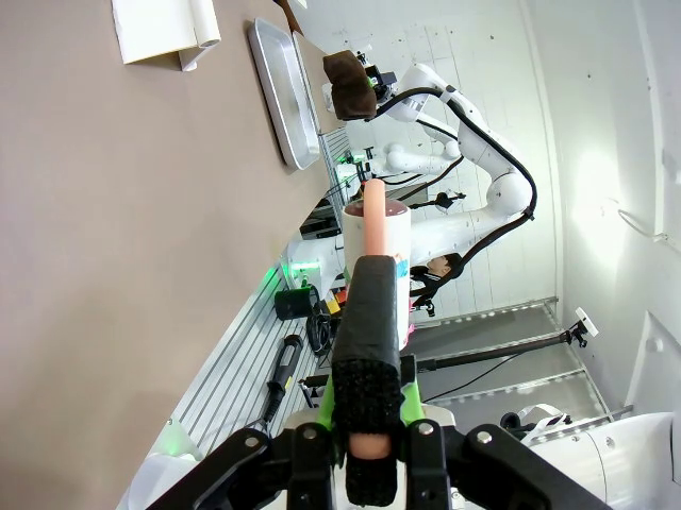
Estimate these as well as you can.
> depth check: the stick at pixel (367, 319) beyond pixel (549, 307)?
No
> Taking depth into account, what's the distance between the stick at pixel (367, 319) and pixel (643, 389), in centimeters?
It's about 333.9 cm.
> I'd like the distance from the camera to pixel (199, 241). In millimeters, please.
I'd say 442 mm.
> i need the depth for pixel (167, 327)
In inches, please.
Close to 14.0 in.
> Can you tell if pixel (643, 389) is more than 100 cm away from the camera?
Yes
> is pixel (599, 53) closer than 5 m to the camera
Yes
